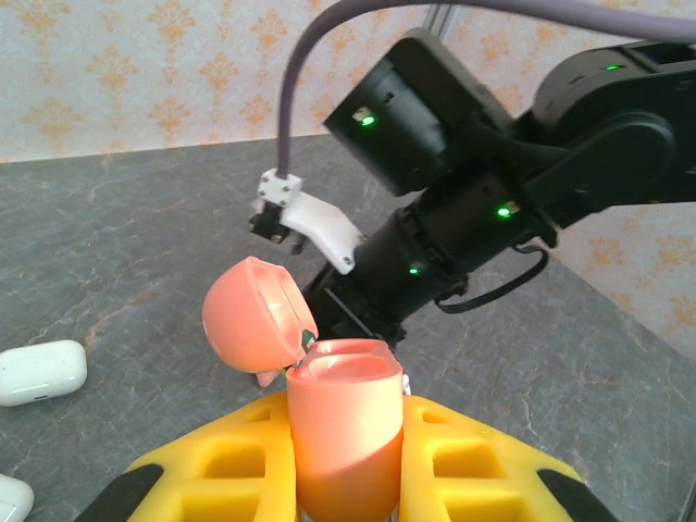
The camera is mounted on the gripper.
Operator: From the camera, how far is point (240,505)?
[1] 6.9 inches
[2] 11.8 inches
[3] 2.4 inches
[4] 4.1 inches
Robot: [3] 2.4 inches
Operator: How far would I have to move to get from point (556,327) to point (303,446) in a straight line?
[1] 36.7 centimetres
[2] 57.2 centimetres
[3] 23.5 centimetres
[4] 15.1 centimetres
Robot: [2] 57.2 centimetres
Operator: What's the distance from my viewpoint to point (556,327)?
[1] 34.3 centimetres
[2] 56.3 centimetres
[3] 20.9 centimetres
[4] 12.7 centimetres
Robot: [2] 56.3 centimetres
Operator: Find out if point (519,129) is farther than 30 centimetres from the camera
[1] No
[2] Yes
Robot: [1] No
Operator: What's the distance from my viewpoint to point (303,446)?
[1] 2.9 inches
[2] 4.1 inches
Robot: [1] 2.9 inches
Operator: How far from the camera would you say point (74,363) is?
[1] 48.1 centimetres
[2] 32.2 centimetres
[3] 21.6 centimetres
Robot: [2] 32.2 centimetres
